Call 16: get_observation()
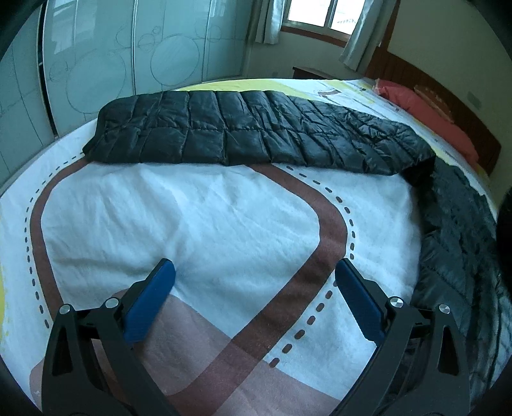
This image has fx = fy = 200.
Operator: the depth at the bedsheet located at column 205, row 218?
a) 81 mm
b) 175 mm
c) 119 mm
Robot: c
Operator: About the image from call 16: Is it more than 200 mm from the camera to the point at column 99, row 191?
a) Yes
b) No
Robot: b
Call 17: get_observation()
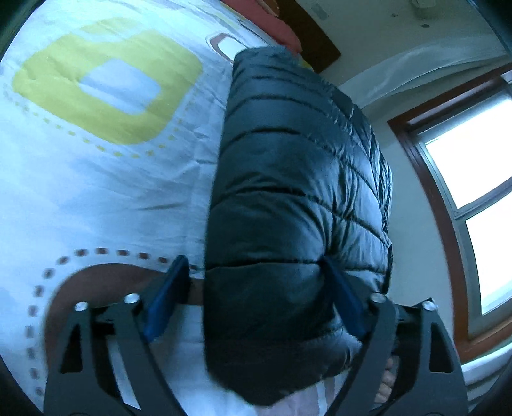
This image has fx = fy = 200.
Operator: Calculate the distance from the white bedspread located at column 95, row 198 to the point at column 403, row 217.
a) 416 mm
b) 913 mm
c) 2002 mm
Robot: b
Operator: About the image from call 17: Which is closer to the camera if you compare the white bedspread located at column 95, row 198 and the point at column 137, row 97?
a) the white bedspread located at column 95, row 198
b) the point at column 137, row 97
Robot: a
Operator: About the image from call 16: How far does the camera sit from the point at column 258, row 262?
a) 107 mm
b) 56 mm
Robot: a
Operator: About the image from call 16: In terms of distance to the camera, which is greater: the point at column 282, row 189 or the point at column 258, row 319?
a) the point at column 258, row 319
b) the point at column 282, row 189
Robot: b
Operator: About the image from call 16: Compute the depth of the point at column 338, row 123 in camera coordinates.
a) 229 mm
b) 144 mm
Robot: a
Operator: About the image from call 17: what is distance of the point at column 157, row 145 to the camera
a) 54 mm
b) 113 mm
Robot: b
